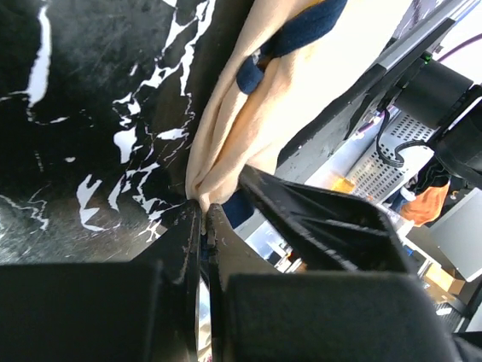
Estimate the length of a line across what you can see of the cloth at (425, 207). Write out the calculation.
Actual size ≈ 10.8 cm
Endpoints: (408, 220), (447, 192)
Size in pixels = √((447 − 408)² + (220 − 192)²) = 48 px
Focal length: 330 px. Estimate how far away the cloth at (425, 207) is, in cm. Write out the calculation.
Distance = focal length × actual size / size in pixels = 330 × 10.8 / 48 = 74.3 cm
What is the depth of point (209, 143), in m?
0.124
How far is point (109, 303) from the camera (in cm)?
3.9
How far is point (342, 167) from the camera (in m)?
0.674
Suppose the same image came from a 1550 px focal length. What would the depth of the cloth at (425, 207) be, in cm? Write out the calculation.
Distance = focal length × actual size / size in pixels = 1550 × 10.8 / 48 = 348.8 cm
